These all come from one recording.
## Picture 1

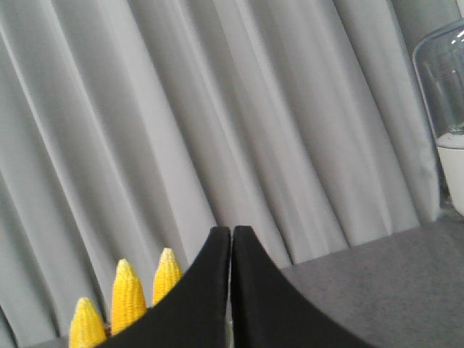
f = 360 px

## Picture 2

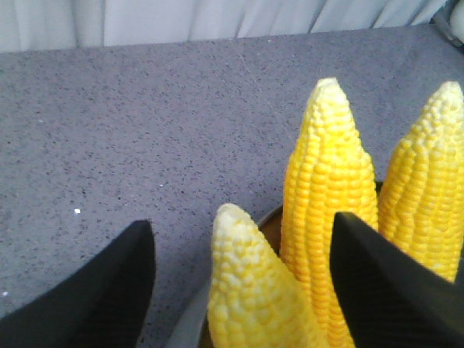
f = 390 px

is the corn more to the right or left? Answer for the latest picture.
right
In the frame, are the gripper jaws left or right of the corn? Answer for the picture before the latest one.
right
